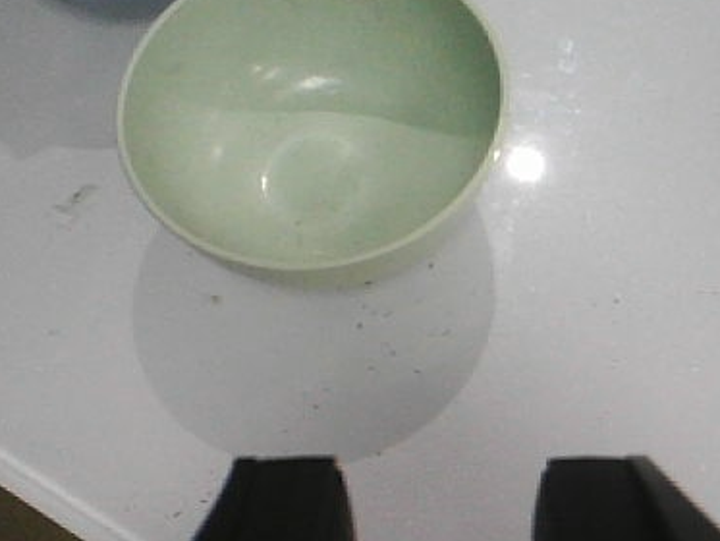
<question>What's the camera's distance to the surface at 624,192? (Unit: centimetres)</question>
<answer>Around 36.7 cm.</answer>
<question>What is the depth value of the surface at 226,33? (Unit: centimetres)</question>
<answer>36.3 cm from the camera.</answer>
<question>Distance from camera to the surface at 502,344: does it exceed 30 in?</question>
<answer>nope</answer>
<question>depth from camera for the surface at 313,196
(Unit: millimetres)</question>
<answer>It's about 378 mm away.</answer>
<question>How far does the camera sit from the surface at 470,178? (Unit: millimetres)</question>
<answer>The depth is 338 mm.</answer>
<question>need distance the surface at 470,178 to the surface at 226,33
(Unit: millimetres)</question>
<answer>Roughly 108 mm.</answer>
